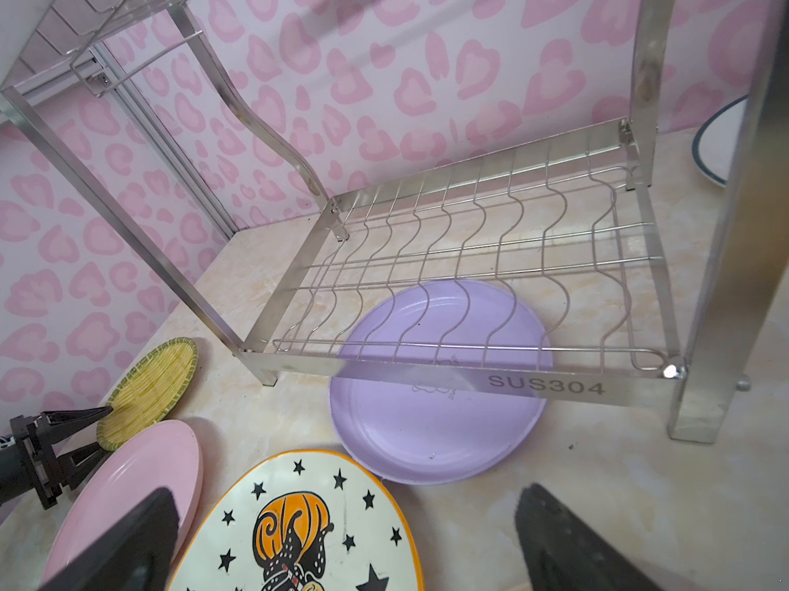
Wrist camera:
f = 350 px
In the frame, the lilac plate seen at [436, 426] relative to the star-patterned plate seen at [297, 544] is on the right.
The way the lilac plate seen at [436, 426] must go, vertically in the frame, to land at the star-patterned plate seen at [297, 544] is down.
